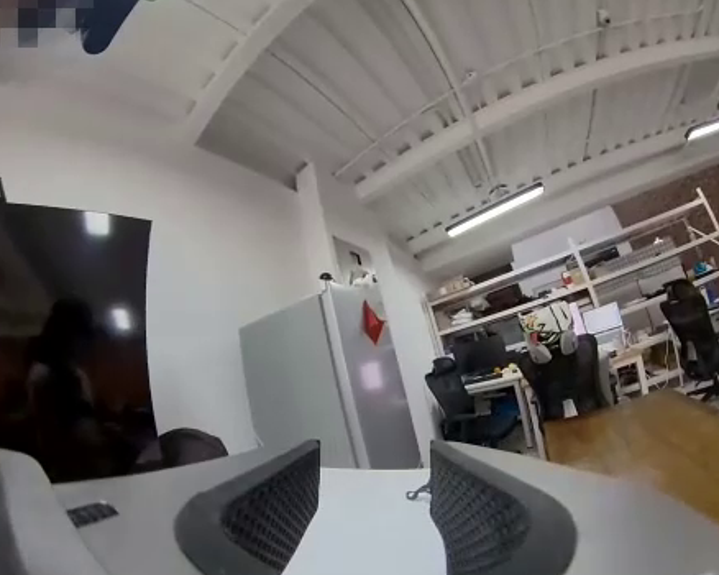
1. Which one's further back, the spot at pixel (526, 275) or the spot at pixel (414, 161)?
The spot at pixel (526, 275)
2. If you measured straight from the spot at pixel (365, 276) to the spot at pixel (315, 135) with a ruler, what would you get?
1.17 metres
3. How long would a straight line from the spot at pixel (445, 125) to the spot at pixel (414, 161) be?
0.41 metres
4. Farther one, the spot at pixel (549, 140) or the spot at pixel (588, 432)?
The spot at pixel (549, 140)
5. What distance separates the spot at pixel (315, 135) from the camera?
1.77 metres
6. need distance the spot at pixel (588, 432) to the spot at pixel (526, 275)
2.62 metres
